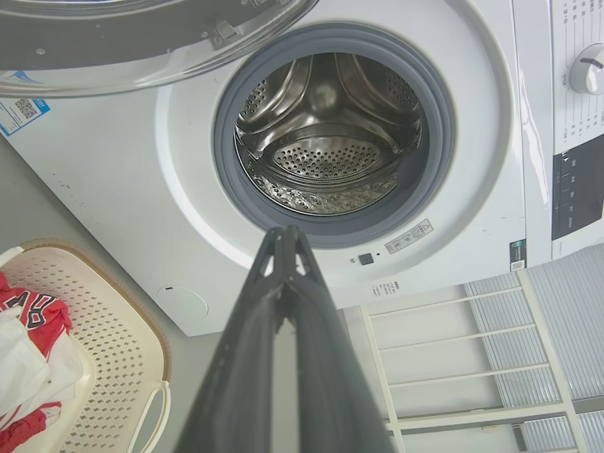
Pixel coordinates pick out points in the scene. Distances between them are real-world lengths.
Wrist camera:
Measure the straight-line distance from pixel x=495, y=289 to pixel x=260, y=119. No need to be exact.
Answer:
Best guess: 71 inches.
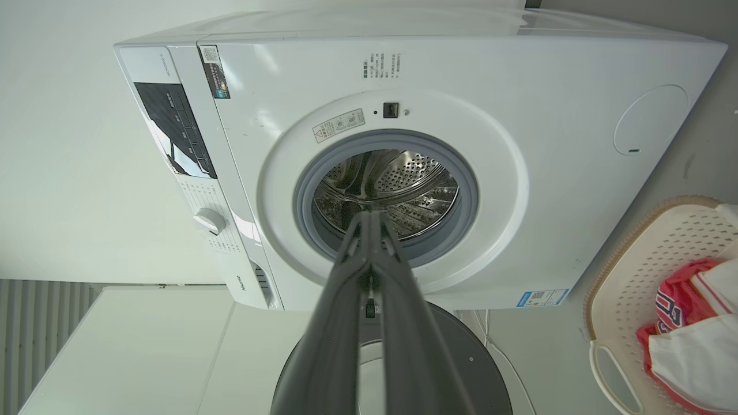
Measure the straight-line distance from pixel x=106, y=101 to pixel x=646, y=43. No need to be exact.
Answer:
Best guess: 55 inches.
